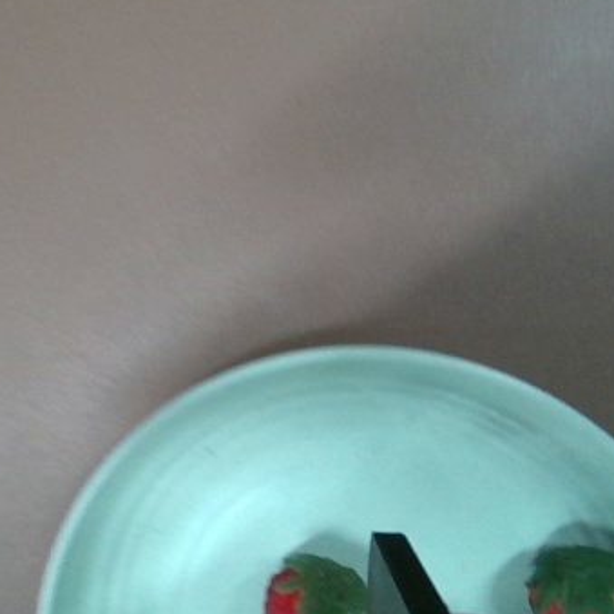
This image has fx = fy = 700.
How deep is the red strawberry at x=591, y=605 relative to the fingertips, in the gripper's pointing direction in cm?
2.0 cm.
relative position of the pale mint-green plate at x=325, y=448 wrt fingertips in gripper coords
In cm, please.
Right: 4.6 cm, then up: 1.4 cm, then forward: 5.4 cm.
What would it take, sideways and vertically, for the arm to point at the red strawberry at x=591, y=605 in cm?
Right: 11.3 cm, then down: 2.0 cm.
